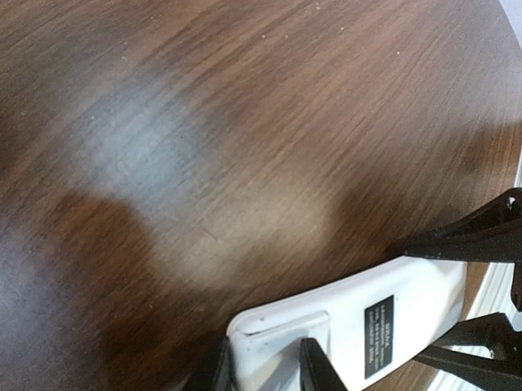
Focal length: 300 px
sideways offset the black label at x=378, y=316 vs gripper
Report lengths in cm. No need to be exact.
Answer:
Right by 4 centimeters
